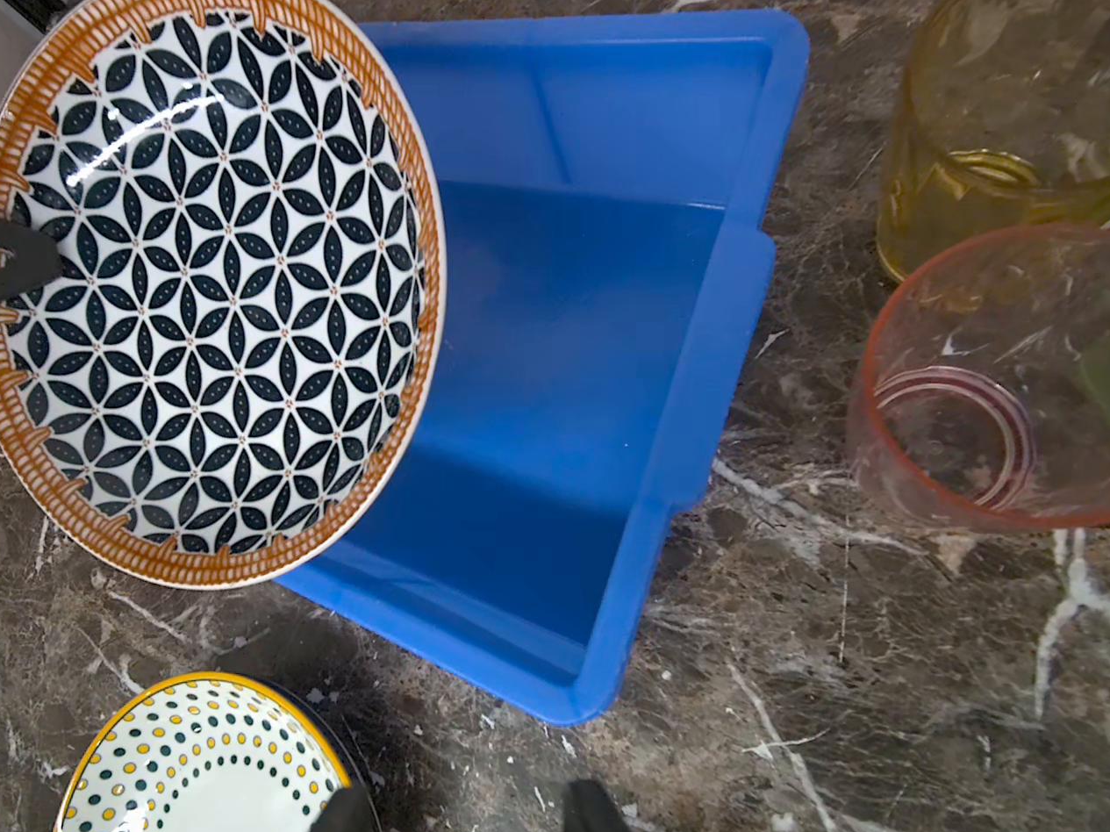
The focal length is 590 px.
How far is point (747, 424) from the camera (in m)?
0.279
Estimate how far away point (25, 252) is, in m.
0.237
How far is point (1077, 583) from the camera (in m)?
0.223
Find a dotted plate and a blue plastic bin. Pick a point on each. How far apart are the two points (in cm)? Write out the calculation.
Dotted plate: pixel (207, 778), depth ~ 33.3 cm
Blue plastic bin: pixel (605, 130), depth ~ 27.6 cm
Offset in the image plane ~ 37.6 cm
Depth offset = 33.3 - 27.6 = 5.7 cm
Total distance = sqrt(offset in the image plane**2 + depth offset**2) = sqrt(37.6**2 + 5.7**2) = 38.0 cm
